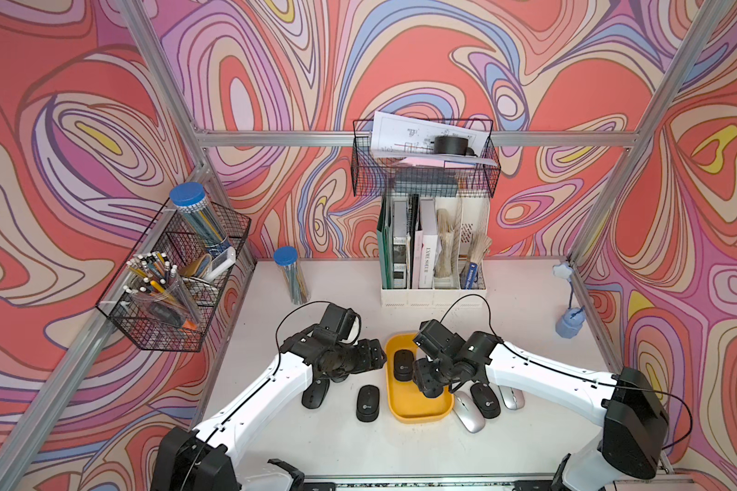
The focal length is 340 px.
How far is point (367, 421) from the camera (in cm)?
84.8
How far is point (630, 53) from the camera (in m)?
0.79
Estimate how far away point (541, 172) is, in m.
1.02
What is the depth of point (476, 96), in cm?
85.9
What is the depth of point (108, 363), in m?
0.66
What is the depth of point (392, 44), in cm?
77.5
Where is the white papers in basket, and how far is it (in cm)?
(391, 134), 86.9 cm
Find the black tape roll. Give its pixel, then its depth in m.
(443, 145), 0.840 m
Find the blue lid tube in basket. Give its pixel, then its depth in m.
(190, 200), 0.706 m
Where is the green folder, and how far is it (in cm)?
(385, 232), 88.3 cm
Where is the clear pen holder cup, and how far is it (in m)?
(151, 277), 0.609 m
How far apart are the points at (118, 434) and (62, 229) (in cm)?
40.6
